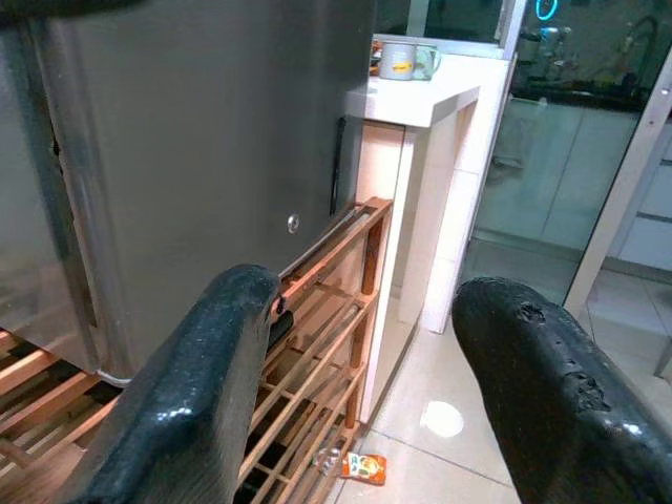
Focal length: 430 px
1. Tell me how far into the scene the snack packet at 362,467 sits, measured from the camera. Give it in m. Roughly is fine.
0.89
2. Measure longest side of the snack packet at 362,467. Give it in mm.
90
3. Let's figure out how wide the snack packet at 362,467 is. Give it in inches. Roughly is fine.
2
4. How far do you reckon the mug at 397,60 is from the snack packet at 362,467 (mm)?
879
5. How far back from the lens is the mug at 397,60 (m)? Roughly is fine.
0.93
